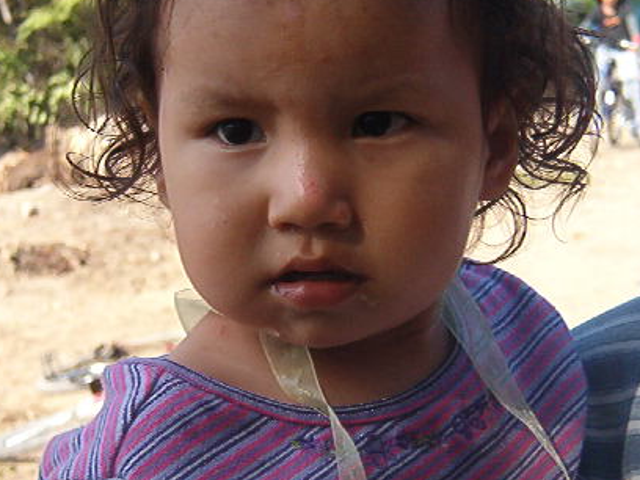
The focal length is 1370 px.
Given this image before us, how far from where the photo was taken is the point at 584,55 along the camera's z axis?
86.7 inches

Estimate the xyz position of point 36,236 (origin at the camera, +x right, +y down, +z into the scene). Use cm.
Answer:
(-203, -3, 982)

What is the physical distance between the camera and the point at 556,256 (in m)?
9.46

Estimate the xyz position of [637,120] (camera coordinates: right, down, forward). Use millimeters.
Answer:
(3751, -1416, 16176)

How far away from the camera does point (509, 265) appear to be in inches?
350

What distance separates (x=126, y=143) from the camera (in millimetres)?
1984

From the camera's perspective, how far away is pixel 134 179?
2027 mm

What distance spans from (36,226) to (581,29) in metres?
8.34

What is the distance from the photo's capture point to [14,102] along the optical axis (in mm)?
14136

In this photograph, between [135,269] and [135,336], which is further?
[135,269]

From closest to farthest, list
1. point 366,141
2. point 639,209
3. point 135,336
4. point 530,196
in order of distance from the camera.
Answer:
point 366,141
point 530,196
point 135,336
point 639,209

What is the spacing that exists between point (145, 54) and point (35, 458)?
4079 mm

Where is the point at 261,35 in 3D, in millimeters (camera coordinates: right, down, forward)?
(-63, -220, 1476)

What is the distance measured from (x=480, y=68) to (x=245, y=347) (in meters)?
0.45

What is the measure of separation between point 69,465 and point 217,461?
162 millimetres

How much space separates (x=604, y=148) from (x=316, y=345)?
14.7 metres

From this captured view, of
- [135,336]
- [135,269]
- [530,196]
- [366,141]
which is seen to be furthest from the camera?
[135,269]

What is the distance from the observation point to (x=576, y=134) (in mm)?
2173

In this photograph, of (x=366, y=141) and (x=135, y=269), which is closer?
(x=366, y=141)

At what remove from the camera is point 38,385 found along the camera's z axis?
6.22 meters

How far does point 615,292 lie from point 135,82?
6.87 metres

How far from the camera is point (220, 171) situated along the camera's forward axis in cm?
151

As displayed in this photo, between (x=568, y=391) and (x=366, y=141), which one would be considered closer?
(x=366, y=141)
